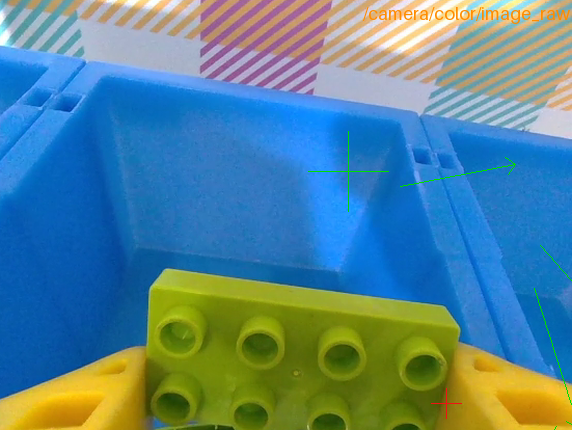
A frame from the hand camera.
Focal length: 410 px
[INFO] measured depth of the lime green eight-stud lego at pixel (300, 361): 81 millimetres.
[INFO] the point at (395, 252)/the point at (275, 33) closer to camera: The point at (395, 252).
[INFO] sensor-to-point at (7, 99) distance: 184 millimetres.
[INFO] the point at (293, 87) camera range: 310 millimetres.
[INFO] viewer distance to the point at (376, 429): 85 millimetres.
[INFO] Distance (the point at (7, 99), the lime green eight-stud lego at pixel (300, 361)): 183 millimetres.
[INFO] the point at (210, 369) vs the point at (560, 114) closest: The point at (210, 369).
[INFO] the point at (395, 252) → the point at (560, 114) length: 232 millimetres.
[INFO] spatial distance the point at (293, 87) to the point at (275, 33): 41 millimetres.
